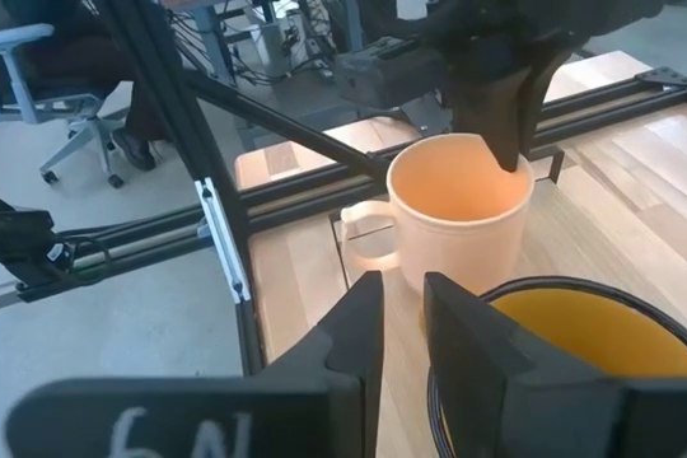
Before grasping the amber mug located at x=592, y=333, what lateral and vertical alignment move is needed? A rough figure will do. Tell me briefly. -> Roughly 100 millimetres to the right and 64 millimetres down.
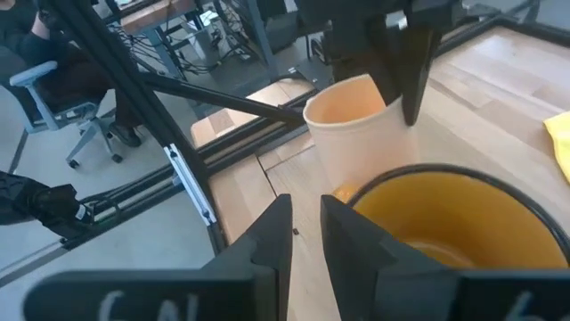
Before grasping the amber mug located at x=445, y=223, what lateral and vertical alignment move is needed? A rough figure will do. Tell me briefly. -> Roughly 108 millimetres to the right and 63 millimetres down.
